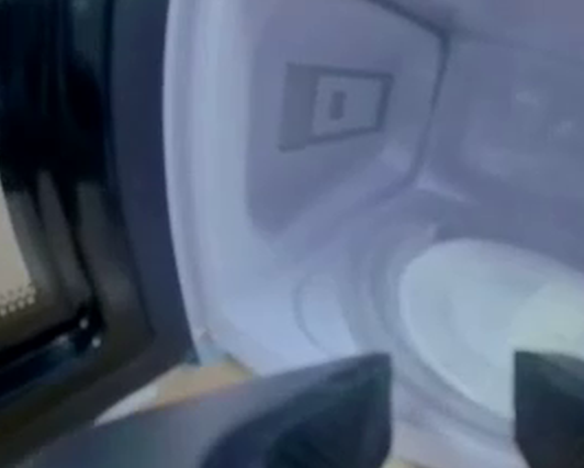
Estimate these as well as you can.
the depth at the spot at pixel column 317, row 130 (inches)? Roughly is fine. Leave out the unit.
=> 9
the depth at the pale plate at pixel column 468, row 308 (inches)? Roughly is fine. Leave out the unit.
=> 6
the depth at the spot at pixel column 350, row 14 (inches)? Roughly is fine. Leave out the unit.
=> 7
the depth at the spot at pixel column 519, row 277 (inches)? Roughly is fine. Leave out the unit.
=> 7
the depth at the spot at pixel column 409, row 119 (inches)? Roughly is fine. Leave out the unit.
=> 12
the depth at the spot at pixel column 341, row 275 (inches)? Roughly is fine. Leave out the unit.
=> 8
